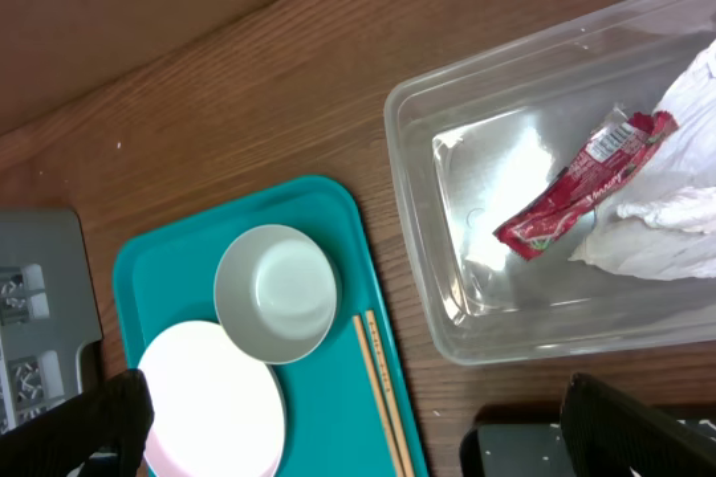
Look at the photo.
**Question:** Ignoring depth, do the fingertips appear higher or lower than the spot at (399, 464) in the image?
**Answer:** higher

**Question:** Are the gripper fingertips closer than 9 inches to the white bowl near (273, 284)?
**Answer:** no

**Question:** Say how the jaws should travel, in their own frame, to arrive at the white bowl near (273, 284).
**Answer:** left 3.1 inches; down 5.7 inches; forward 11.4 inches

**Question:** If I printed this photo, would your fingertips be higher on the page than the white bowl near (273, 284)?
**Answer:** no

